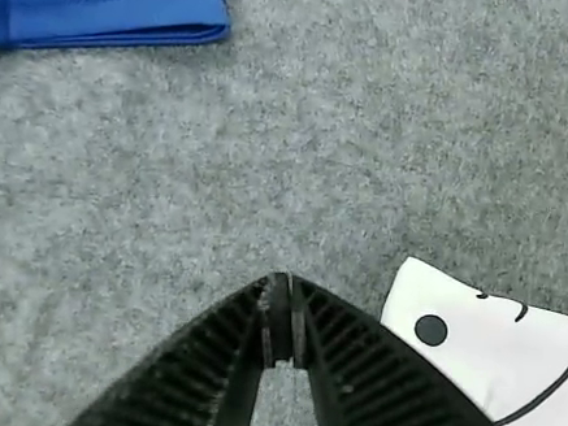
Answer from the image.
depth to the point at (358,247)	20.5 cm
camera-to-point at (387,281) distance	20.5 cm
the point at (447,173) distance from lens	21.2 cm
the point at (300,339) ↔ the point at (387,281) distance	9.4 cm
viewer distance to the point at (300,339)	11.6 cm
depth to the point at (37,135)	19.7 cm
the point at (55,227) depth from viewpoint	19.5 cm
